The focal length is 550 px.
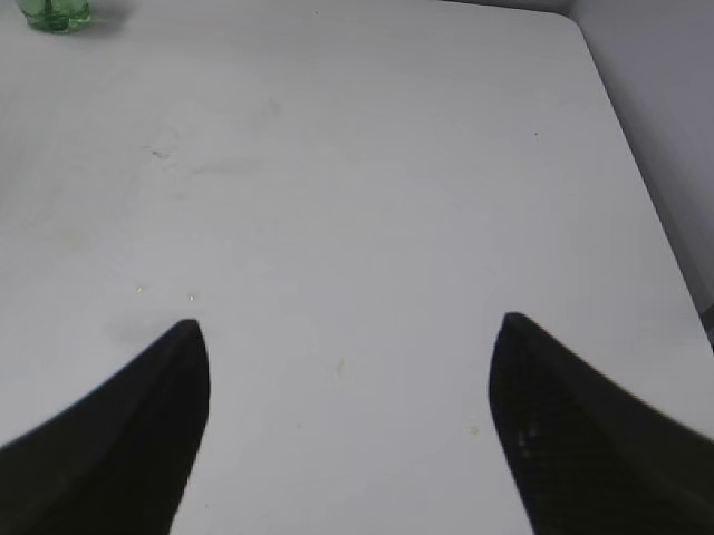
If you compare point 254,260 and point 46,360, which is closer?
point 46,360

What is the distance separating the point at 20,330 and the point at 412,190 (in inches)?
11.19

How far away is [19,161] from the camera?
1.357 feet

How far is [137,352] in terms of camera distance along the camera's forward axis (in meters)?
0.332

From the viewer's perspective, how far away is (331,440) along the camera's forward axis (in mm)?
312

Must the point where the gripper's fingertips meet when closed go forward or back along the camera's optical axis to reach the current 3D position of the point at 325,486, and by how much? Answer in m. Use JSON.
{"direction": "forward", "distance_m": 0.176}

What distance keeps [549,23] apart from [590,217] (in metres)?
0.284

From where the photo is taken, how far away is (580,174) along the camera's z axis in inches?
18.38

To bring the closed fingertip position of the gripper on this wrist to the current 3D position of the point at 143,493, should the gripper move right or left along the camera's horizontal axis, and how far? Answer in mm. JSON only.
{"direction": "left", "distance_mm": 33}

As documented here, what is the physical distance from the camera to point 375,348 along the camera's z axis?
1.147 ft

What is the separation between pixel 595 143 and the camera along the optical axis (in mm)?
493

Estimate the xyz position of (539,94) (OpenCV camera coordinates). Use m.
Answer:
(0.173, -0.147, 0.529)

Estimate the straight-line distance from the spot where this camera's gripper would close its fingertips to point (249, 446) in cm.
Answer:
21.2

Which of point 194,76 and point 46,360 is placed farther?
point 194,76

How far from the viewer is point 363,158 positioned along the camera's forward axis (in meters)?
0.452

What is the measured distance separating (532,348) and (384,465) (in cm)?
23.1

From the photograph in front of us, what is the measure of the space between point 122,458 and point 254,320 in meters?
0.277

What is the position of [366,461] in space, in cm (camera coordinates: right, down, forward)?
(0.4, 12.0, 30.7)

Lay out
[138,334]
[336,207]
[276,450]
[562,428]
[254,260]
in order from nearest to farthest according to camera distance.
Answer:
1. [562,428]
2. [276,450]
3. [138,334]
4. [254,260]
5. [336,207]

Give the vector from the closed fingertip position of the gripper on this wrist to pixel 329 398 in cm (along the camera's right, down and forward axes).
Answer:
(-1.7, 6.5, 20.6)

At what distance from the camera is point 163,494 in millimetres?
96

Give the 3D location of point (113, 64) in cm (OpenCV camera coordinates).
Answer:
(-22.1, -16.4, 49.5)

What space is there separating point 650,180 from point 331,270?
1.030 feet

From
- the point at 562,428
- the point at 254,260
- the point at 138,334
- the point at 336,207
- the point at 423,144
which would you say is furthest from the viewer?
the point at 423,144

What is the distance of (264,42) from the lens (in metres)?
0.537

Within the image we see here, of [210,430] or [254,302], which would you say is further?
[254,302]

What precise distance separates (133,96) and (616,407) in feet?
1.561
